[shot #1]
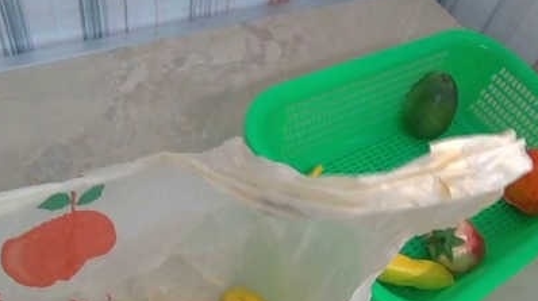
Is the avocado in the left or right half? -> Right
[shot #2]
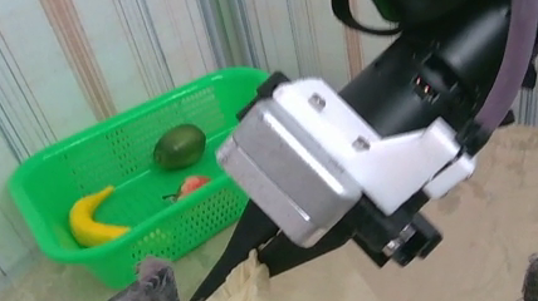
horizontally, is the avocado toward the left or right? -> Left
